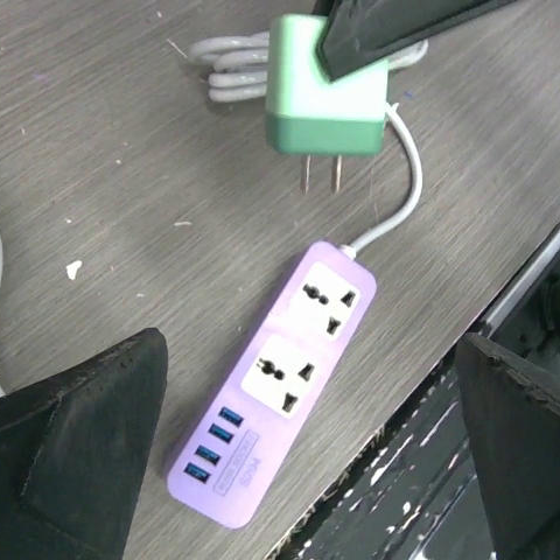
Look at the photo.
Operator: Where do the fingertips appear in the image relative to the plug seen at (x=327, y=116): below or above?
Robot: below
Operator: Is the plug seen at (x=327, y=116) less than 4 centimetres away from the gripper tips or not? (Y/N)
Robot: N
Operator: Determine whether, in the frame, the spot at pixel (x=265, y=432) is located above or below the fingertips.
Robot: below
